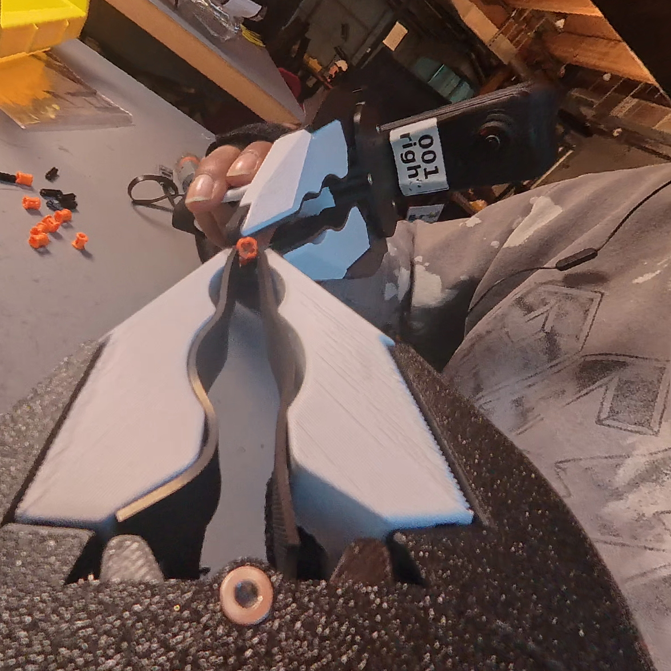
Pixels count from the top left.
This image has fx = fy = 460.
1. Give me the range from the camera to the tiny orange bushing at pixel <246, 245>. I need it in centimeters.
13.4
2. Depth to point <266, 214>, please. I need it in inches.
6.2
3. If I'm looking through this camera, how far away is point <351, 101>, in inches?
9.2
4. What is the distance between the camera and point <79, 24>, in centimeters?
40.3
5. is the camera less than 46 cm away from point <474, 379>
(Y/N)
Y
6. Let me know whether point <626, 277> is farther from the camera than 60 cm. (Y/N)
N
